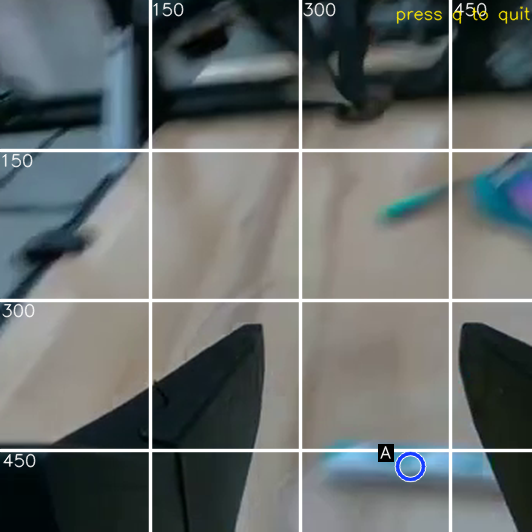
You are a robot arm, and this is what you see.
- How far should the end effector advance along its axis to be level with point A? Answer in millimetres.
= 83
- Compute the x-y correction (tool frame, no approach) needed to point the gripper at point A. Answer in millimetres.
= 34 to the right, 114 down
